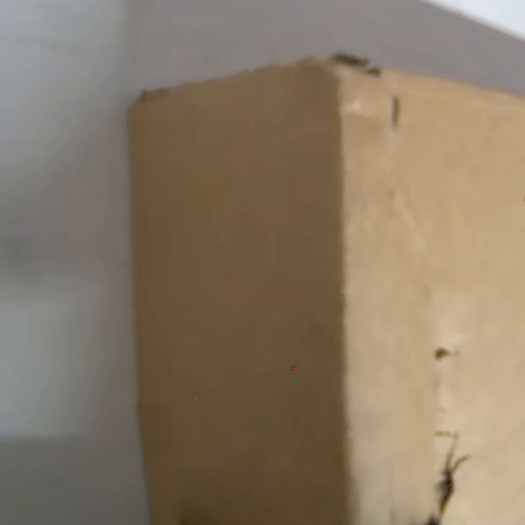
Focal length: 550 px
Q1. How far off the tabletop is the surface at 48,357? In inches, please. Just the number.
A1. 0.0

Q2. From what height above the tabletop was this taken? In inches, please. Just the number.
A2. 3.4

